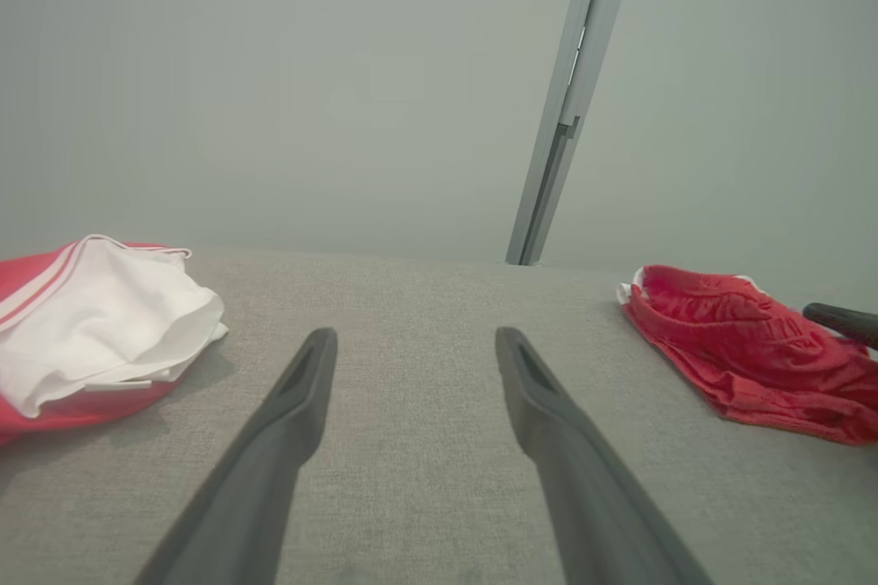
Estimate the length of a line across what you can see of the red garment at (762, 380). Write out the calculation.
Actual span ≈ 7.7 cm
Edges: (738, 422), (800, 315)
Apparent span = √((800 - 738)² + (422 - 315)²) = 124 px
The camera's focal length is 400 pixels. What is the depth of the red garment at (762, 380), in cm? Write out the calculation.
Distance from the camera = focal length × actual span / apparent span = 400 × 7.7 / 124 = 24.8 cm
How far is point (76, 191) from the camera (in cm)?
61.3
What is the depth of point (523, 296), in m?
0.366
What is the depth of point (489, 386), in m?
0.251
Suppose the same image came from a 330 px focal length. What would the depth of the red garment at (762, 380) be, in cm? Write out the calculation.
Distance from the camera = focal length × actual span / apparent span = 330 × 7.7 / 124 = 20.5 cm
